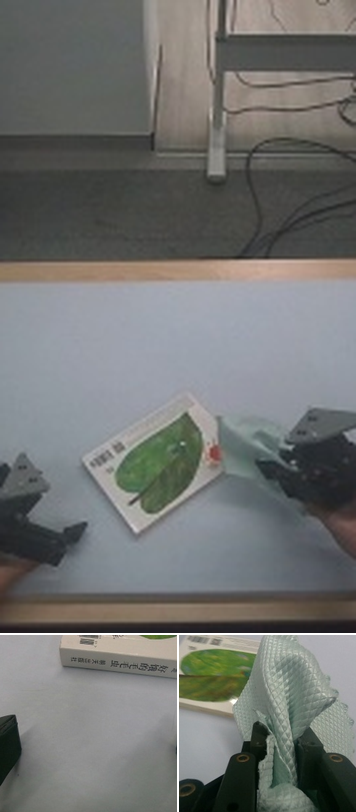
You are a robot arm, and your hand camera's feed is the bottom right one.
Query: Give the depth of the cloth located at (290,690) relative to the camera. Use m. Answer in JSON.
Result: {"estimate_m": 0.089}
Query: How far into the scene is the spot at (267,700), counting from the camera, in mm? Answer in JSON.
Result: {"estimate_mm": 88}
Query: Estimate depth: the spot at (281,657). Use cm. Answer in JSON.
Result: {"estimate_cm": 8.6}
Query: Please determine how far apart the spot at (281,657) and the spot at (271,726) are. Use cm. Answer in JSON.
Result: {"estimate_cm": 3.8}
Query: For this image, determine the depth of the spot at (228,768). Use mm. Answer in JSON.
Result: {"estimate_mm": 63}
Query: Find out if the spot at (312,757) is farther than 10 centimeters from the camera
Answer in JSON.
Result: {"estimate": false}
